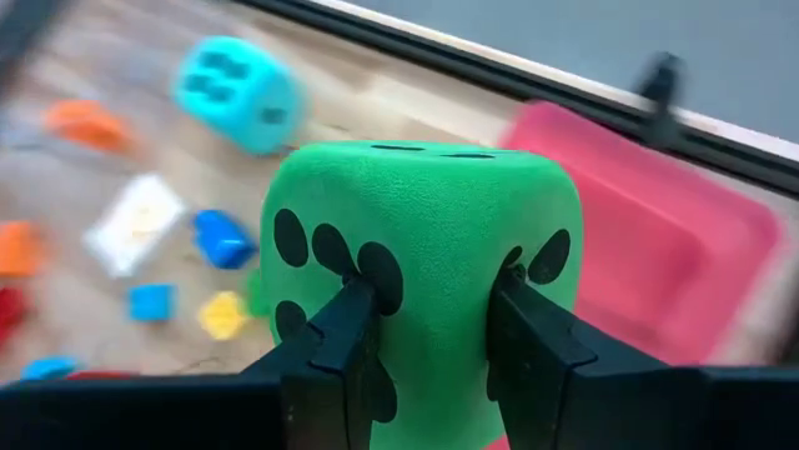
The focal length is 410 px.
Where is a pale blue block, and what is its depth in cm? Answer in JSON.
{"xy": [237, 89], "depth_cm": 34.8}
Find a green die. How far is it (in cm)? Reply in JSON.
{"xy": [415, 214], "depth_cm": 8.5}
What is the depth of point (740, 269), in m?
0.30
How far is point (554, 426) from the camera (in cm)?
6.7
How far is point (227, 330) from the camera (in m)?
0.36
